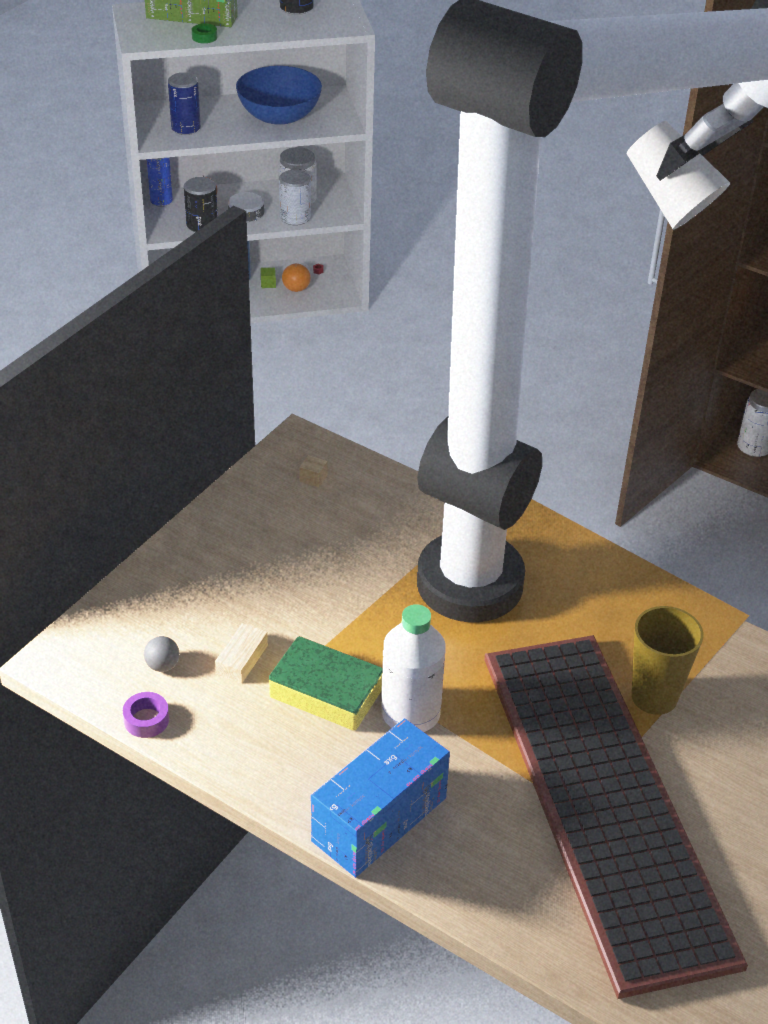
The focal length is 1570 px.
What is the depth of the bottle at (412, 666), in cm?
164.8
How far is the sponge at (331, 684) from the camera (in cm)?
172.2
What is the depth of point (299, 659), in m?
1.72
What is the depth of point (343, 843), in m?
1.54
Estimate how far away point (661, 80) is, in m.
1.50
